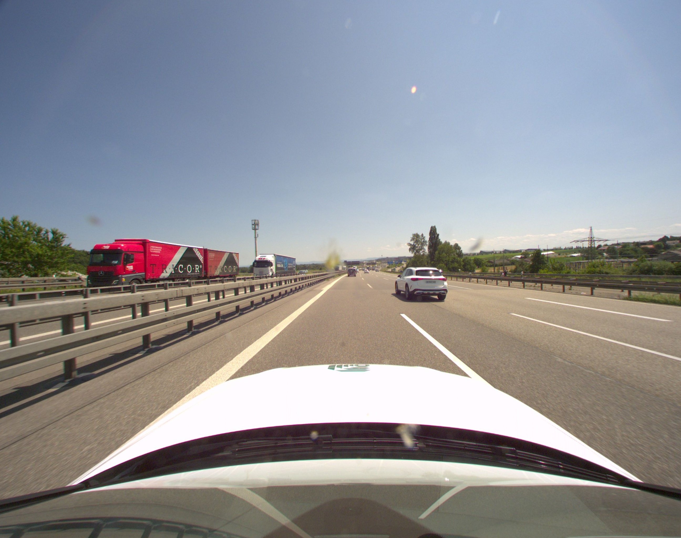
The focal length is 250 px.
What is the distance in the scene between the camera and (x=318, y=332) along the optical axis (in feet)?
20.9

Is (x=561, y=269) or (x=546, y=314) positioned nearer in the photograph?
(x=546, y=314)

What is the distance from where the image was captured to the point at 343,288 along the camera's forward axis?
20.7 meters

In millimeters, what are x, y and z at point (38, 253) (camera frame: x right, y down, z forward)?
(-36699, -1652, 30452)

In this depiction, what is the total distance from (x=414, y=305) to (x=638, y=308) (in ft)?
27.6

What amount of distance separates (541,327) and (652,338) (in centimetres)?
188

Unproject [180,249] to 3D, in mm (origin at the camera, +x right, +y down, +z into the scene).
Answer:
(-15749, -1739, 24360)

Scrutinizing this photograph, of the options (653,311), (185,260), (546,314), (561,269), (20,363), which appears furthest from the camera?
(561,269)

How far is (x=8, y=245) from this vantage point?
28.7 meters

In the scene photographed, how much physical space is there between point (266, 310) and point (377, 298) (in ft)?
19.0

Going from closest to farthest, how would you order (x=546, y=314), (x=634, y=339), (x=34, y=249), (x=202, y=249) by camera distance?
(x=634, y=339) < (x=546, y=314) < (x=202, y=249) < (x=34, y=249)

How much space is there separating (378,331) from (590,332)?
492 cm

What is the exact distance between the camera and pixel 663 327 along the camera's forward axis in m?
6.60

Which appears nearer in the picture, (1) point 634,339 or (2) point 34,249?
(1) point 634,339

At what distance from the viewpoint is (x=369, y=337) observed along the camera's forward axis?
18.5 feet

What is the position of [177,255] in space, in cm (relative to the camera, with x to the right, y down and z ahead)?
(-1578, -107, 2400)

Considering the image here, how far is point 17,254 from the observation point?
94.9 feet

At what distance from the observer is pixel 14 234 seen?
29.4 metres

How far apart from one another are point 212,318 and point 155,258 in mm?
17702

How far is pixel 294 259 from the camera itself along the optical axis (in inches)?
2093

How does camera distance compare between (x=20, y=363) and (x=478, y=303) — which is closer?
(x=20, y=363)

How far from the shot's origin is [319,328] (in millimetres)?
6451

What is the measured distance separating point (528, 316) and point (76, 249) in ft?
164
